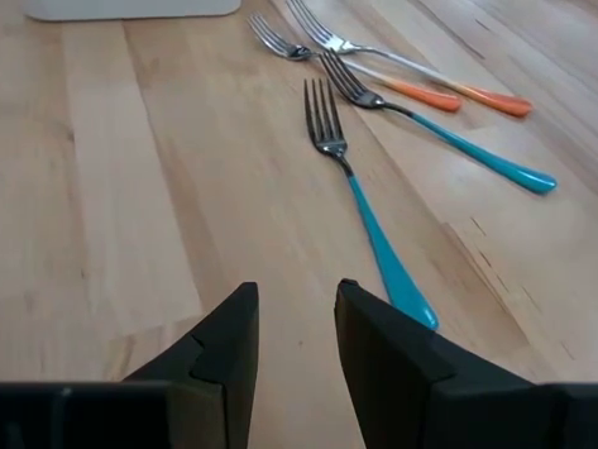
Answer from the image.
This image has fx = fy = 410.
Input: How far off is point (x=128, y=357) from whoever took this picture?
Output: Roughly 6.5in.
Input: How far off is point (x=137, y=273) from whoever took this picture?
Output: Roughly 7.4in.
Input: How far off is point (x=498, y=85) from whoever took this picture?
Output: Roughly 13.3in.
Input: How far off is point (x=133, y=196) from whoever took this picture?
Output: Roughly 8.5in.
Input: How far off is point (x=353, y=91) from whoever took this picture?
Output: Roughly 11.8in.
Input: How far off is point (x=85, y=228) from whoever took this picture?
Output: Roughly 7.9in.
